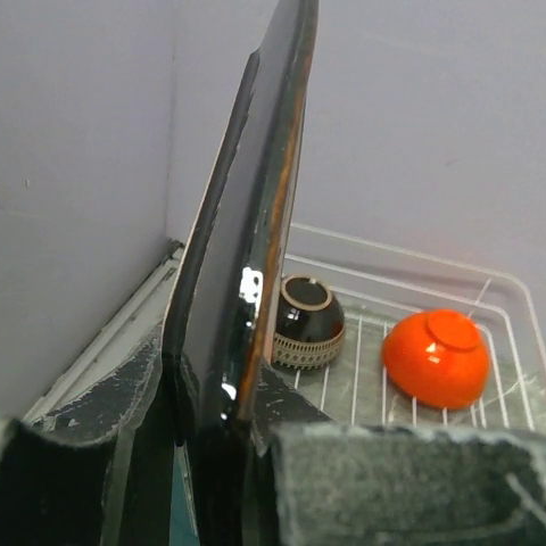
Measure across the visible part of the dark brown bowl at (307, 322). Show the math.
Actual size ≈ 9.4 cm
Edge pixels: (305, 369), (315, 278)
Apparent size = √((315 - 305)² + (369 - 278)²) = 92 px
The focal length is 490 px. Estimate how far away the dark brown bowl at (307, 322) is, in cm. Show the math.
Distance from the camera = focal length · actual size / apparent size = 490 · 9.4 / 92 = 50.1 cm
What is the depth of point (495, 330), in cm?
56.4
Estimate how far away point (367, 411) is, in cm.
50.3
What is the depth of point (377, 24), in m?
0.44
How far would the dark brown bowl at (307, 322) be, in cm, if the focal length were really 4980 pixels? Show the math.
Distance from the camera = focal length · actual size / apparent size = 4980 · 9.4 / 92 = 508.8 cm
